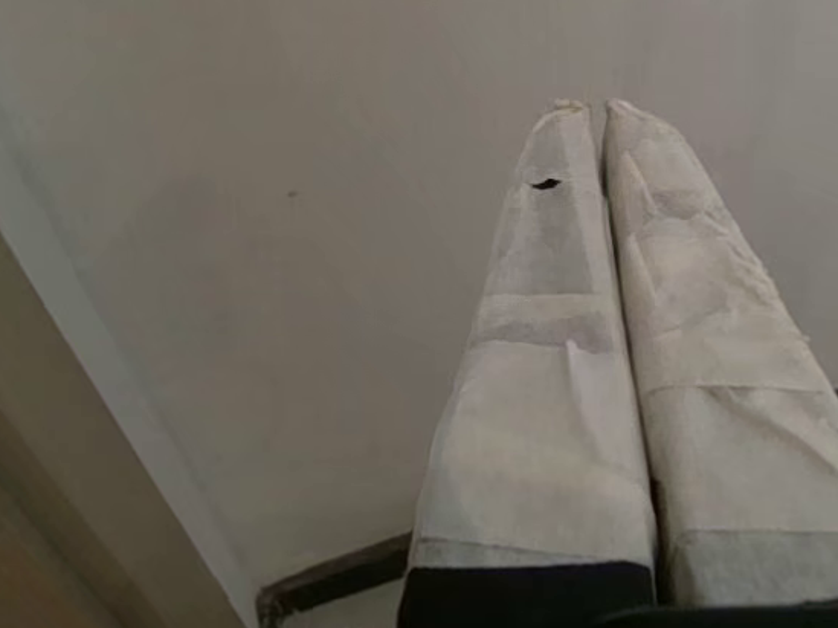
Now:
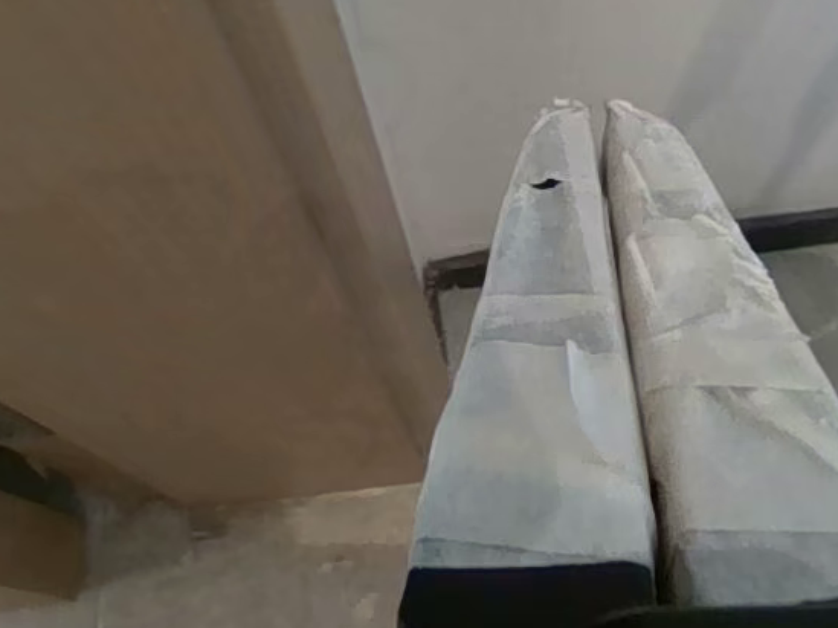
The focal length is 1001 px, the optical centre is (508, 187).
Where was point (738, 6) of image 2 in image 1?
[485, 288]
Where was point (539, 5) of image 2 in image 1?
[302, 319]
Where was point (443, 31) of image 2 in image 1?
[217, 358]
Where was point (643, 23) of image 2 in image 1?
[404, 318]
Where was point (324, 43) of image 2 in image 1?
[54, 394]
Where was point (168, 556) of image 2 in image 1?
out of view
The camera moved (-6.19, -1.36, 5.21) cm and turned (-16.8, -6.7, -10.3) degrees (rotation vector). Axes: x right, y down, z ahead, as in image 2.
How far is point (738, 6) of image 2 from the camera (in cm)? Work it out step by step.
Match in image 1: (485, 288)
Lens distortion: small
Corrected for the turn = (485, 288) rotated by (16.8, 6.7, 10.3) degrees = (612, -2)
Shift in x = 612 − 738 = -126 px
Pixels from centre = 612 − 508 = 104 px
Depth = (focal length × move right − pixels from centre × move ahead) / shift = (1001 × (-6.19) − 104 × 5.21) / (-126) = (-6196.19 − 541.84) / (-126) = -6738.03 / (-126) = 53.5 cm
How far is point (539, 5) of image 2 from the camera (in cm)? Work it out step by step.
Match in image 1: (302, 319)
Lens distortion: small
Corrected for the turn = (302, 319) rotated by (16.8, 6.7, 10.3) degrees = (427, -4)
Shift in x = 427 − 539 = -112 px
Pixels from centre = 427 − 508 = -81 px
Depth = (focal length × move right − pixels from centre × move ahead) / shift = (1001 × (-6.19) − (-81) × 5.21) / (-112) = (-6196.19 − (-422.01)) / (-112) = -5774.18 / (-112) = 51.6 cm
